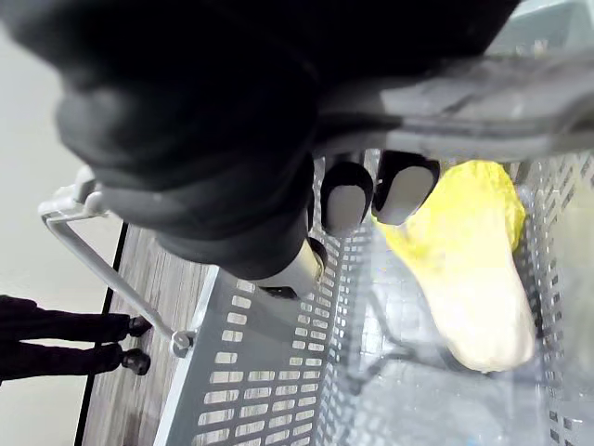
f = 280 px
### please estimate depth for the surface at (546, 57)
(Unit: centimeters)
5.1 centimeters.

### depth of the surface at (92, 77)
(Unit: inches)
1.6 inches.

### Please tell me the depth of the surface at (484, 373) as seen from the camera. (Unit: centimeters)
24.4 centimeters.

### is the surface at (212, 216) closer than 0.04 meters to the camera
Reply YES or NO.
NO.

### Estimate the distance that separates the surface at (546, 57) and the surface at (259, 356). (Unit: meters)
0.233 meters.

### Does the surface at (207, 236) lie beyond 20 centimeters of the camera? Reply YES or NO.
NO.

